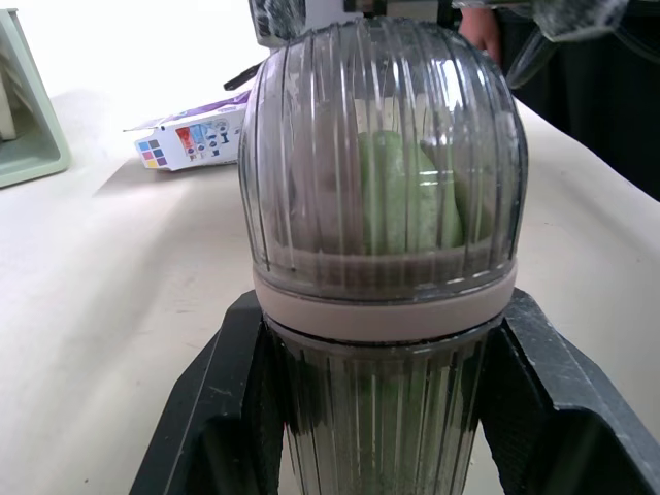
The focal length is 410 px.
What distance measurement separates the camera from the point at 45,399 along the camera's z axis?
158 mm

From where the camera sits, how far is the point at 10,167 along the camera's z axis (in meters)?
0.37

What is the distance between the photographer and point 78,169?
0.37 m

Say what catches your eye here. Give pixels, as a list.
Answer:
- green soap bar (407,191)

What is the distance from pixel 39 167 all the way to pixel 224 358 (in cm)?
40.0

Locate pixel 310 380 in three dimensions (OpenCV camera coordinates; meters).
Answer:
(-0.004, 0.021, 0.065)

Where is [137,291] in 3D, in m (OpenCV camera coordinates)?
(-0.101, 0.023, 0.207)

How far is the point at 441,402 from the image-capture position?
6.5cm

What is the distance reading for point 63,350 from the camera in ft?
0.59

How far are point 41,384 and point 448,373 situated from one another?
0.18 meters

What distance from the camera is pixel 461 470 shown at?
7.9 cm

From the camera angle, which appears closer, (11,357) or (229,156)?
(11,357)

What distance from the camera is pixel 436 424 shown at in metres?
0.07

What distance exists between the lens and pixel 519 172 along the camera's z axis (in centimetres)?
5.9

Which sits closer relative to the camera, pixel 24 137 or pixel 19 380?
pixel 19 380

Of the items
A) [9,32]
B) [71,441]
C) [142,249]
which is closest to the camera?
[71,441]

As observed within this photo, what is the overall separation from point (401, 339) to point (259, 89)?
0.04m

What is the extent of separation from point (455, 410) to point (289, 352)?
0.097 ft
